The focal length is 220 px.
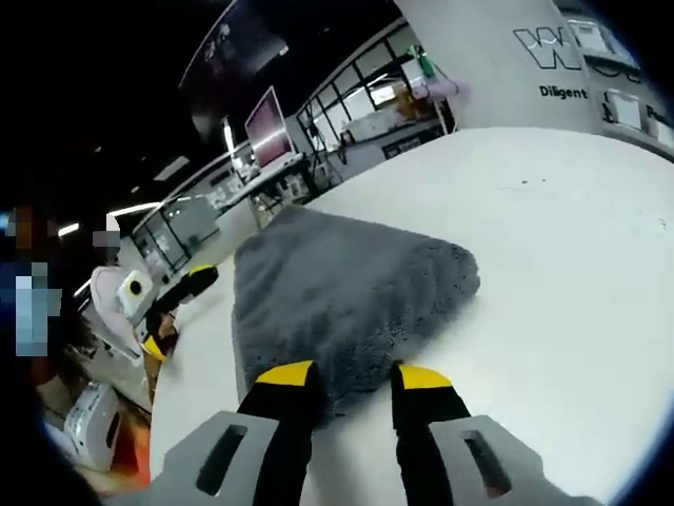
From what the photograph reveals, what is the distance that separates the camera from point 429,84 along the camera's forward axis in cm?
148.9

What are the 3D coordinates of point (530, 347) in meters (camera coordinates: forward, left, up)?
(0.108, -0.124, -0.057)

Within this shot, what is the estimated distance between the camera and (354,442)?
0.113 m

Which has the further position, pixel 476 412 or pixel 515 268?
pixel 515 268

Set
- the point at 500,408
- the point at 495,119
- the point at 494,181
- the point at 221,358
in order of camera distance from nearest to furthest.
the point at 500,408 < the point at 221,358 < the point at 494,181 < the point at 495,119

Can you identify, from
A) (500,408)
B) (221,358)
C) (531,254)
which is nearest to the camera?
(500,408)

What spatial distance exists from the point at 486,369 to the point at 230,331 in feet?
1.031

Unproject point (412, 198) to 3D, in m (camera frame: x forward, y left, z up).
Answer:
(0.381, -0.114, 0.118)

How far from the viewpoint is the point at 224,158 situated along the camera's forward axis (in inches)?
189.25

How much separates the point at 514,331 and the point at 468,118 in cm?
273.5

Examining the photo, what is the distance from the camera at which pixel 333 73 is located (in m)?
3.695

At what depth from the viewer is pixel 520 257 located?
170 millimetres

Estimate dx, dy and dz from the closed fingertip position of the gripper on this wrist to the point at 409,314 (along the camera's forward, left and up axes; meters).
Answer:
(0.001, -0.025, 0.025)

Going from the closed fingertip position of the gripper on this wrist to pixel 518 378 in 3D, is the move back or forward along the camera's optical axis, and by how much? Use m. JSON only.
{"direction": "back", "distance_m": 0.031}

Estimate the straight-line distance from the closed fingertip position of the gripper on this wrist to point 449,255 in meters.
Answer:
0.088

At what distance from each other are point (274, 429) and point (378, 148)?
2.218 meters

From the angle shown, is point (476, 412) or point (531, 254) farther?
point (531, 254)

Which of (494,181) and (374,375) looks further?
(494,181)

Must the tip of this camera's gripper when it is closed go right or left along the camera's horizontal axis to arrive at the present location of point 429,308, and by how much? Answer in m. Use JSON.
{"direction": "right", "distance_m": 0.038}

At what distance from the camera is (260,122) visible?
68.4 cm

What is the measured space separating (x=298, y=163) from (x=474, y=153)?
1.671ft

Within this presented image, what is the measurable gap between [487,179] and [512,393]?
0.356 metres

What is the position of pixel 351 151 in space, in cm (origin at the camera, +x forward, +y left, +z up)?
(224.6, -1.9, 124.1)

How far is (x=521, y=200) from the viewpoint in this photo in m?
0.234

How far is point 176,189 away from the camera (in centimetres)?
445.4

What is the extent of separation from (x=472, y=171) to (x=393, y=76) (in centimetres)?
393.9

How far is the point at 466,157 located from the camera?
46.8 cm
